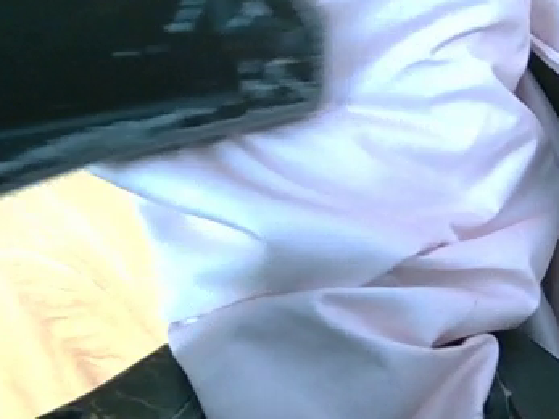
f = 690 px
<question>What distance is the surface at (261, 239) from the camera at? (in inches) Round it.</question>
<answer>4in</answer>
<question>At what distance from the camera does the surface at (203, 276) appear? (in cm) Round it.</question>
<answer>10cm</answer>
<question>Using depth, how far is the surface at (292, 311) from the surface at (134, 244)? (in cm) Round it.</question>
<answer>8cm</answer>
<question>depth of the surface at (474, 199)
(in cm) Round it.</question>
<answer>10cm</answer>
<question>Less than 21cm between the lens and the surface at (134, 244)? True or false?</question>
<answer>true</answer>
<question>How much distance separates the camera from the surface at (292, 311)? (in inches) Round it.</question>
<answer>4in</answer>
